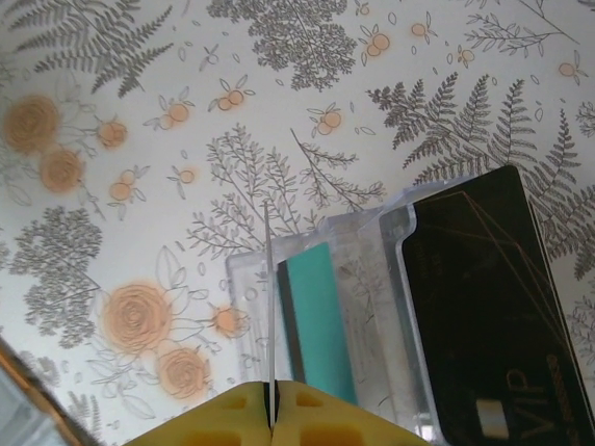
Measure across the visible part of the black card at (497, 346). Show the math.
Physical span ≈ 4.5 cm
Endpoints: (427, 367), (567, 327)
Apparent span = √((567 − 427)² + (367 − 327)²) = 146 px
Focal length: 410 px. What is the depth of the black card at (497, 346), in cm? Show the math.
Depth = focal length × physical span / apparent span = 410 × 4.5 / 146 = 12.6 cm
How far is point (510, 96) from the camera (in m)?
0.24
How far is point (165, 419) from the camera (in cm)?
22.3
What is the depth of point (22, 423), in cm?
22.0
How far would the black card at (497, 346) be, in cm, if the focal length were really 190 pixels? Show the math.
Depth = focal length × physical span / apparent span = 190 × 4.5 / 146 = 5.9 cm
